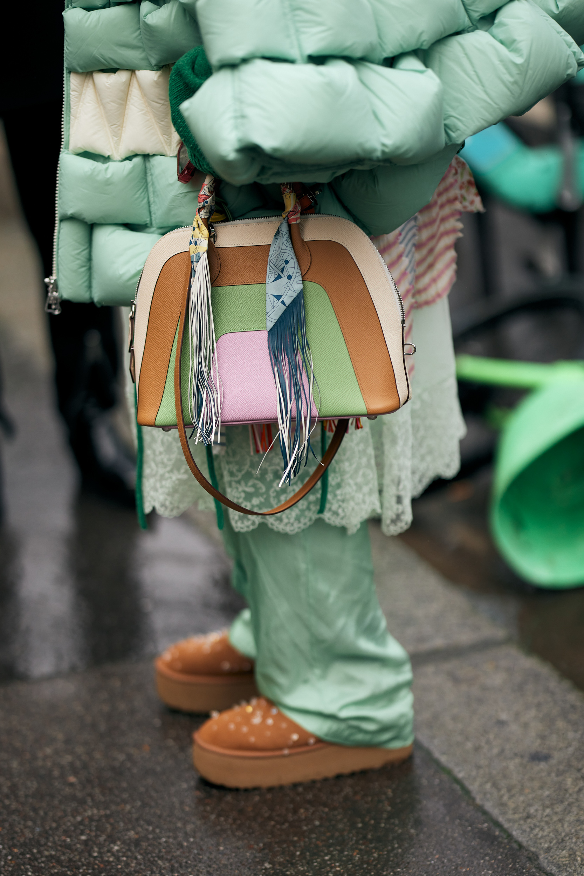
I need the width of the white fringe tassel at 202,359.
Answer: 0.1 feet
I need the width of the colorblock handbag at 266,332.
Answer: 1.0 feet
I need the width of the tan platform slipper at 275,749.
Answer: 0.3 feet
